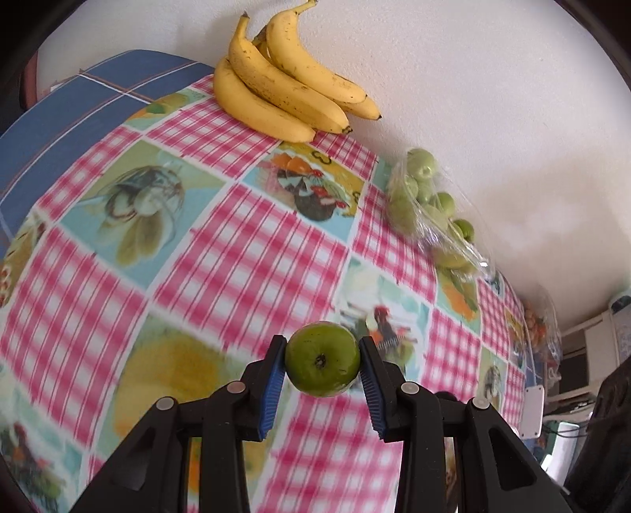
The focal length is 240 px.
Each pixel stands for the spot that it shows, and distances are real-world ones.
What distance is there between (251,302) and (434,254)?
0.239 meters

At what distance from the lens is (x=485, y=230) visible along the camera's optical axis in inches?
14.28

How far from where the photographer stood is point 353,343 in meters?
0.109

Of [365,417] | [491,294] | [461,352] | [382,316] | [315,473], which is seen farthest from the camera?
[491,294]

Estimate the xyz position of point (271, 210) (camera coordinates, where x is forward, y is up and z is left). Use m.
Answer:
(0.207, 0.060, 0.043)

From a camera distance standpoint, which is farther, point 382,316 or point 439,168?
point 439,168

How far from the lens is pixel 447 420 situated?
0.061m

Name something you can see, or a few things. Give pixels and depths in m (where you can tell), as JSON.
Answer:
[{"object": "green apple", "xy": [322, 358], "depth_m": 0.100}, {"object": "white wall", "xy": [473, 79]}, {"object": "worktop", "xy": [245, 253], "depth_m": 0.183}]

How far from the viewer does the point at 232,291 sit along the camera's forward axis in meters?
0.168

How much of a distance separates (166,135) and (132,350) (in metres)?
0.208

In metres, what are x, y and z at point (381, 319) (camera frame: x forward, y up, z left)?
(0.222, -0.039, -0.058)

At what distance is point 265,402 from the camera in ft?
0.231

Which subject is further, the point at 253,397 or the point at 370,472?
the point at 370,472

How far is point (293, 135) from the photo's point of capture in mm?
239

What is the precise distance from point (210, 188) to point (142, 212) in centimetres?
6.4

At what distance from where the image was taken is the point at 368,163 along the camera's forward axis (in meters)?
0.318

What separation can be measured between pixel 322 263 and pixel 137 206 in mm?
169

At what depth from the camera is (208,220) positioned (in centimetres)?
17.7
